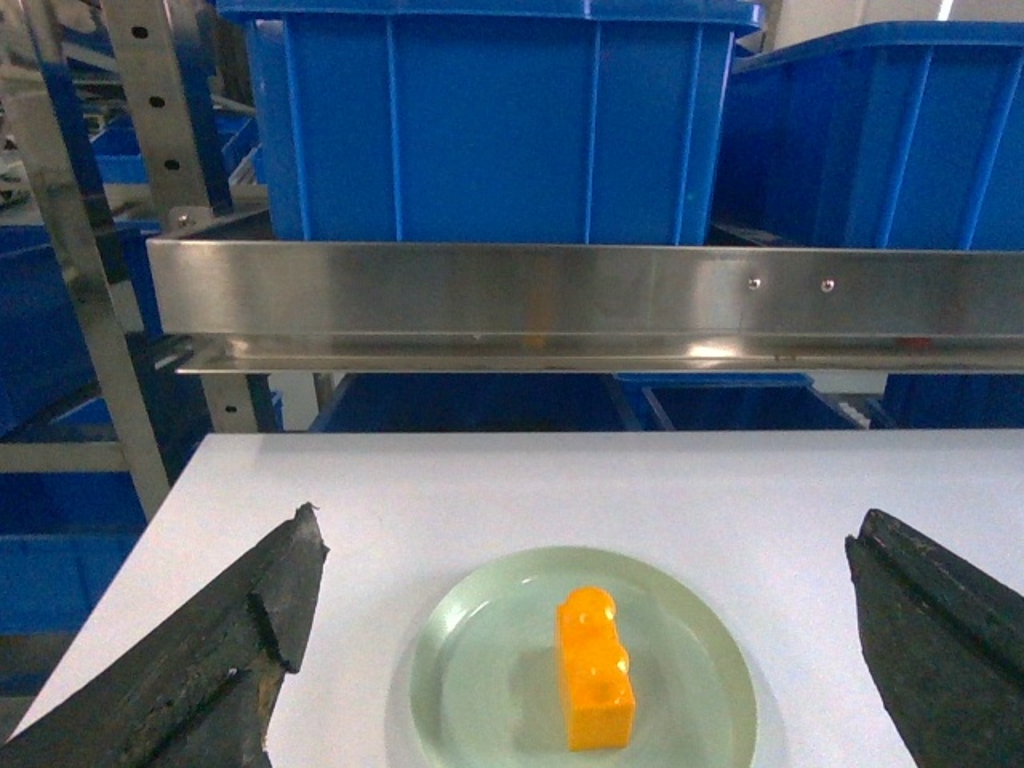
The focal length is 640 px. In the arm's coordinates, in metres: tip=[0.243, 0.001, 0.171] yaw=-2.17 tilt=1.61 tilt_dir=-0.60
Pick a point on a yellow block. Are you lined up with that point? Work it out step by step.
Yellow block: pixel (599, 704)
Where the gripper would land if lowered vertically: below the picture
Gap right in the picture ≈ 0.031 m
Gap up in the picture ≈ 0.123 m
Picture right, in the arm's axes = (cos(yaw), sin(yaw)) = (cos(-2.17), sin(-2.17)) = (-0.564, -0.826)
Picture up, in the arm's axes = (-sin(yaw), cos(yaw)) = (0.826, -0.564)
Move = gap right × picture right + gap up × picture up = 0.031 × (-0.564, -0.826) + 0.123 × (0.826, -0.564) = (0.084, -0.095) m
Target = tip + move = (0.243, 0.001) + (0.084, -0.095) = (0.327, -0.094) m
Length of the move = √(0.084² + (-0.095)²) = 0.127 m
Lined up (within 0.02 m)? 0.127 ≥ 0.02, so no
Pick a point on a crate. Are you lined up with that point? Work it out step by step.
Crate: pixel (474, 120)
Where the gripper would land if lowered vertically: below the picture
Gap right in the picture ≈ -0.038 m
Gap up in the picture ≈ 0.393 m
Picture right, in the arm's axes = (cos(yaw), sin(yaw)) = (cos(-2.17), sin(-2.17)) = (-0.564, -0.826)
Picture up, in the arm's axes = (-sin(yaw), cos(yaw)) = (0.826, -0.564)
Move = gap right × picture right + gap up × picture up = -0.038 × (-0.564, -0.826) + 0.393 × (0.826, -0.564) = (0.346, -0.190) m
Target = tip + move = (0.243, 0.001) + (0.346, -0.190) = (0.589, -0.189) m
Length of the move = √(0.346² + (-0.190)²) = 0.395 m
Lined up (within 0.02 m)? 0.395 ≥ 0.02, so no
